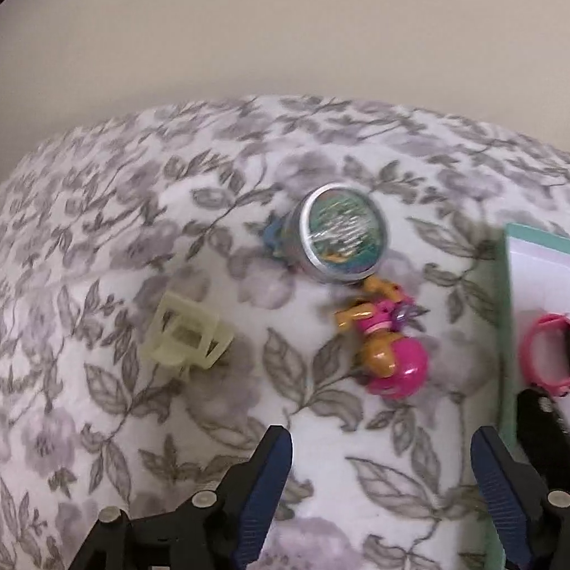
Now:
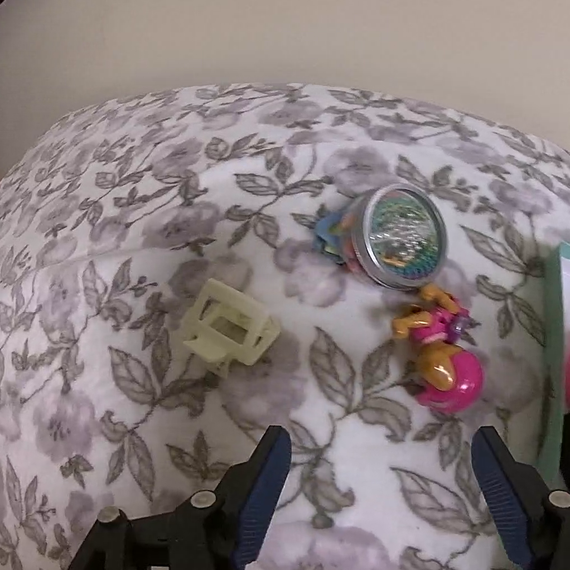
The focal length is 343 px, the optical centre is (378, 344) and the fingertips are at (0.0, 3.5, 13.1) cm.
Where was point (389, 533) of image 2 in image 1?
[349, 522]
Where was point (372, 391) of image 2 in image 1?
[323, 384]
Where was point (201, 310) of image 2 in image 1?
[162, 322]
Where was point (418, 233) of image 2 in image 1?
[357, 229]
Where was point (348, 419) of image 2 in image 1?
[301, 413]
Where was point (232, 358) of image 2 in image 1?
[191, 363]
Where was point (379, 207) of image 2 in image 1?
[317, 207]
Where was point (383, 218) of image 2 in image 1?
[322, 218]
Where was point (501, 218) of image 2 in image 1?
[449, 206]
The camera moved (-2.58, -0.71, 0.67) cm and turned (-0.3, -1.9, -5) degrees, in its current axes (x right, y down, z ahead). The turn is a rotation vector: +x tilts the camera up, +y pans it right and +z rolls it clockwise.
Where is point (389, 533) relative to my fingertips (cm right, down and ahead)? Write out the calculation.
Same point in image 1: (349, 522)
Lens distortion: too large to triangulate
Depth by eye ≈ 17.3 cm
Right of the camera ≈ 0.6 cm
Down from the camera ≈ 10.7 cm
Offset = (right, down, depth) - fingertips = (0.6, 10.7, 17.3) - (0.0, 3.5, 13.1) = (0.6, 7.2, 4.2) cm
Would the fingertips close on that exact spot? no
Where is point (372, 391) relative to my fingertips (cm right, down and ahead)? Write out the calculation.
Same point in image 1: (323, 384)
Lens distortion: small
Corrected for the turn = (323, 384) rotated by (0.3, 1.9, 5) degrees = (331, 378)
Disparity in x = 331 - 372 = -41 px
Pixels from centre = 331 - 378 = -47 px
Depth = (focal length × move right - pixels from centre × move ahead) / disparity = (343 × (-2.58) - (-47) × 0.67) / (-41) = (-884.94 - (-31.49)) / (-41) = -853.45 / (-41) = 20.8 cm
Right of the camera = (x - centre x) × depth / focal length = (372 - 378) × 20.8 / 343 = -0.4 cm
Down from the camera = (y - centre y) × depth / focal length = (391 - 344) × 20.8 / 343 = 2.9 cm
Offset = (right, down, depth) - fingertips = (-0.4, 2.9, 20.8) - (0.0, 3.5, 13.1) = (-0.4, -0.6, 7.7) cm
Would the fingertips close on that exact spot? no
